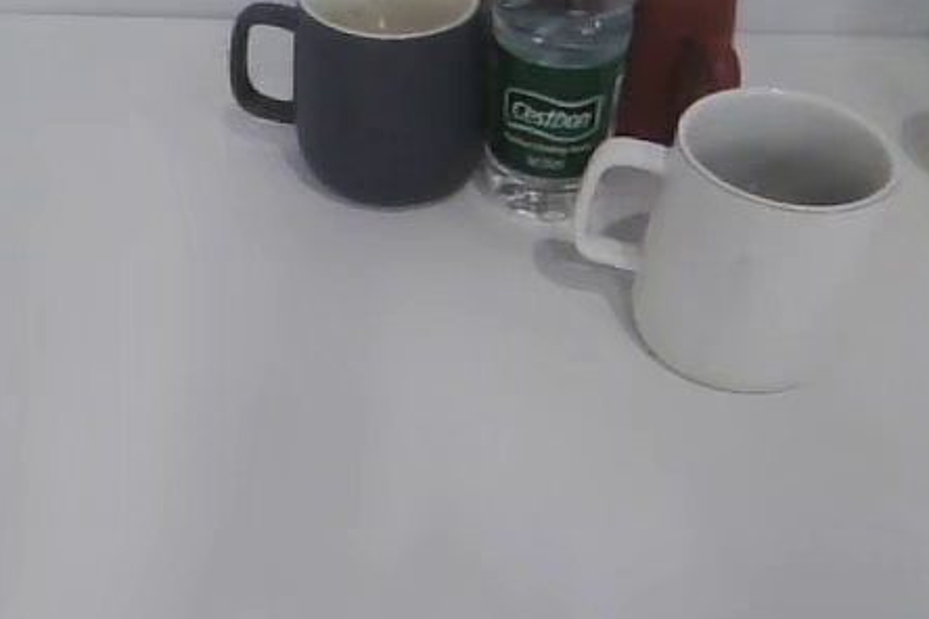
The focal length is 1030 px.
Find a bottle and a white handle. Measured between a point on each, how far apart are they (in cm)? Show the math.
Bottle: pixel (557, 44), depth ≈ 42.2 cm
White handle: pixel (622, 151), depth ≈ 39.6 cm
Offset in the image plane ≈ 5.6 cm
Depth offset = 42.2 - 39.6 = 2.6 cm
Straight-line distance = sqrt(offset in the image plane^2 + depth offset^2) = sqrt(5.6^2 + 2.6^2) = 6.2 cm
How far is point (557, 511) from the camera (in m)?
0.369
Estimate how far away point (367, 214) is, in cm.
48.1
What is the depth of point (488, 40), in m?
0.452
